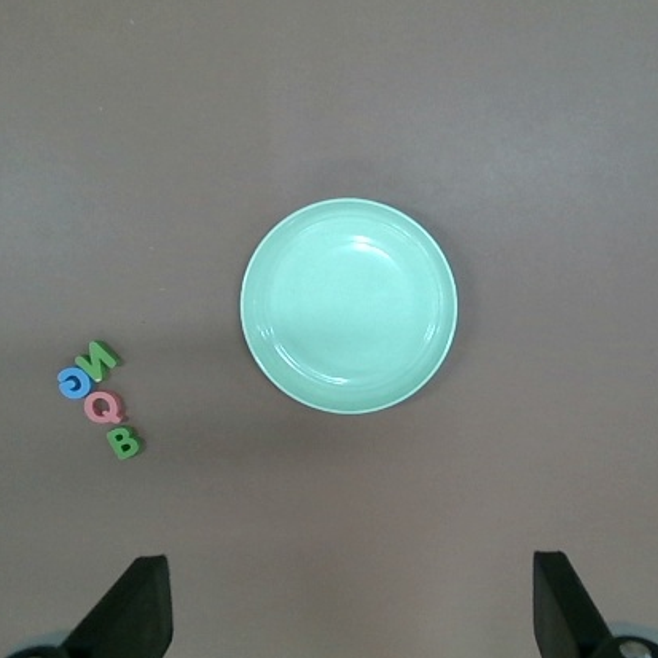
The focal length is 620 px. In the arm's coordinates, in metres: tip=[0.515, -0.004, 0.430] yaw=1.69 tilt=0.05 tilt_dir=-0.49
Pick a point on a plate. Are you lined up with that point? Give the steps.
Plate: at (348, 297)
Going straight down, the gripper lands at: (388, 333)
Offset right in the image ≈ -0.038 m
Offset up in the image ≈ 0.036 m
Image right, in the arm's axes = (cos(yaw), sin(yaw)) = (cos(1.69), sin(1.69)) = (-0.119, 0.993)
Image up, in the arm's axes = (-sin(yaw), cos(yaw)) = (-0.993, -0.119)
Move = offset right · image right + offset up · image up = -0.038 · (-0.119, 0.993) + 0.036 · (-0.993, -0.119) = (-0.031, -0.042) m
Target = tip + move = (0.515, -0.004) + (-0.031, -0.042) = (0.484, -0.046) m
Distance to move = √((-0.031)² + (-0.042)²) = 0.052 m
Lined up (within 0.02 m)? 0.052 ≥ 0.02, so no
